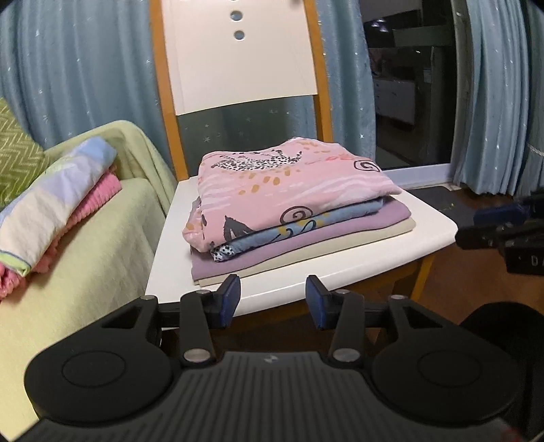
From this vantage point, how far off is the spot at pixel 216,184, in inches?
10.9 inches
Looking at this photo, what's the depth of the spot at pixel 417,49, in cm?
109.6 centimetres
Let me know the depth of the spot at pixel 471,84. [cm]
87.1 centimetres
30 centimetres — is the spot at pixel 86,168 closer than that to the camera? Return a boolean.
False
